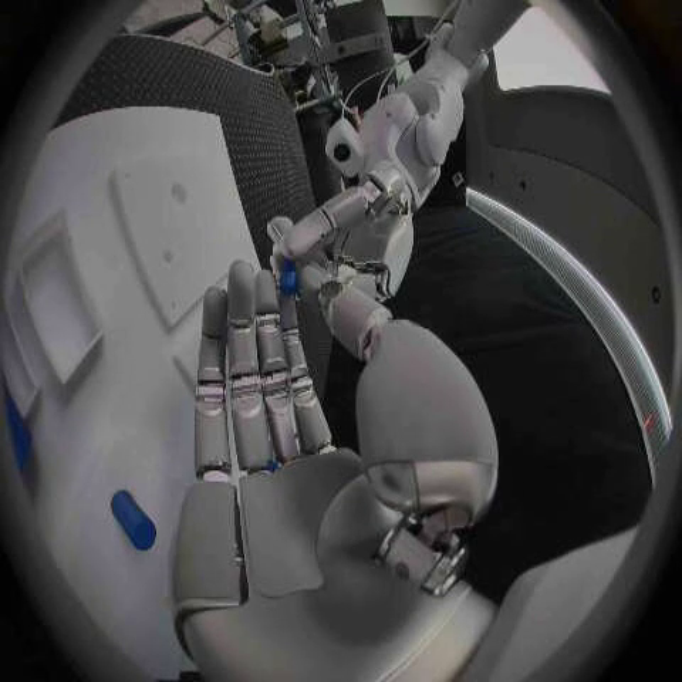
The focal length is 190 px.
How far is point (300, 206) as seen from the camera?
420 mm

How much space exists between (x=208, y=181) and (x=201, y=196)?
2.2cm

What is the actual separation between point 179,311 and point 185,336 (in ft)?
0.056

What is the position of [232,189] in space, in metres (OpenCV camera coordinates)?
(-0.133, -0.151, 0.188)

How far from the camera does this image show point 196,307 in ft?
0.471

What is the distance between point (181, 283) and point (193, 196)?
73 mm

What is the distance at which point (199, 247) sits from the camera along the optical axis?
0.144 m

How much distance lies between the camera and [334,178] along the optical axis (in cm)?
120.3

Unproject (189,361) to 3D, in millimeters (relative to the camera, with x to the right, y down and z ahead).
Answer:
(-127, 15, 133)

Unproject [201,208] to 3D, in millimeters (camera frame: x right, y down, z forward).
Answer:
(-136, -105, 141)

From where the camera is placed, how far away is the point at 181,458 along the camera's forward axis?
0.361 ft

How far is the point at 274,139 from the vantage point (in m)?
0.292

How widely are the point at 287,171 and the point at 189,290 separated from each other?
34.3 centimetres

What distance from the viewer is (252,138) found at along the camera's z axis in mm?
222

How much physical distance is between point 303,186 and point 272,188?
190 millimetres

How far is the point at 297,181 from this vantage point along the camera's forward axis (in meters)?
0.406

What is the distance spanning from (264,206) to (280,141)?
0.579 ft

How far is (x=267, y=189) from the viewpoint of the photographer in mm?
276
